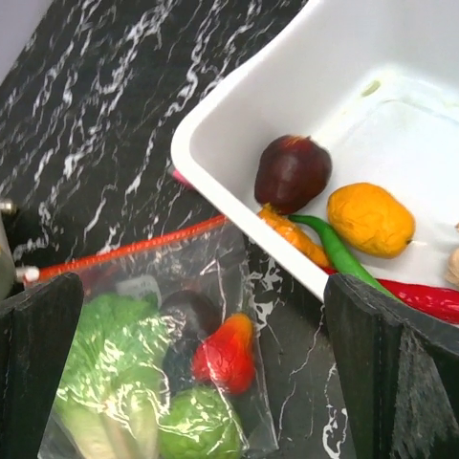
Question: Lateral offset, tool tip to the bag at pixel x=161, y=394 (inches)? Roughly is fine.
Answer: Left 2 in

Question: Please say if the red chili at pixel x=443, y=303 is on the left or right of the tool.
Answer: Right

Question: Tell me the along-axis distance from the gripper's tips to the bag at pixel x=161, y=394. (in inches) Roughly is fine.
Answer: 2 in

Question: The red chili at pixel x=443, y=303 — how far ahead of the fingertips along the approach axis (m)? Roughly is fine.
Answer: 0.09 m

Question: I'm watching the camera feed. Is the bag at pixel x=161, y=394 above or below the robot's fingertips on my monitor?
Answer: Below

